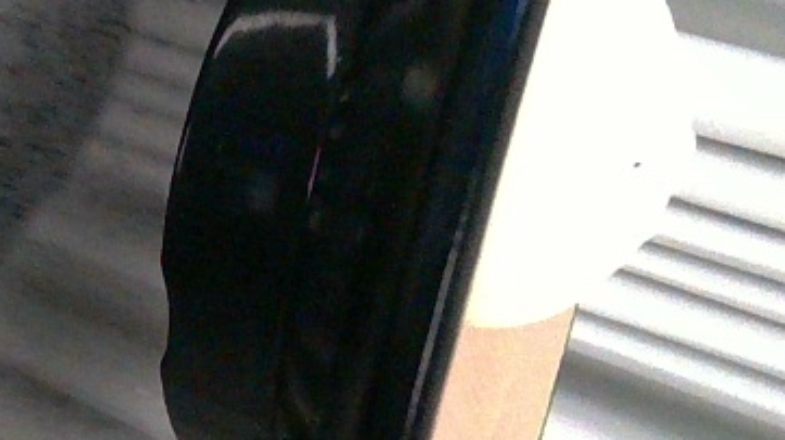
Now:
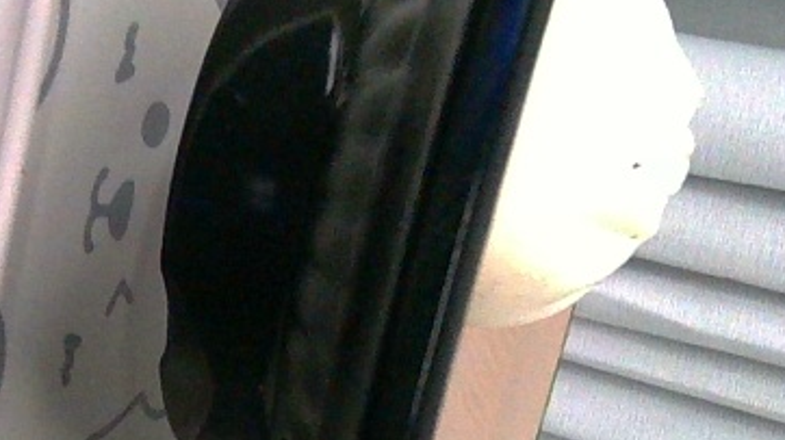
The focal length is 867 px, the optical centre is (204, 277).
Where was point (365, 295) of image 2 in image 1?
on the gripper
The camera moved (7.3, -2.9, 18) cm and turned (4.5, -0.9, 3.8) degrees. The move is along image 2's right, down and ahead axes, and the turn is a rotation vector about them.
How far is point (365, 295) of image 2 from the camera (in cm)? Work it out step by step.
Match in image 1: it moves with the camera, so can't triangulate
Estimated depth ≈ 6.7 cm
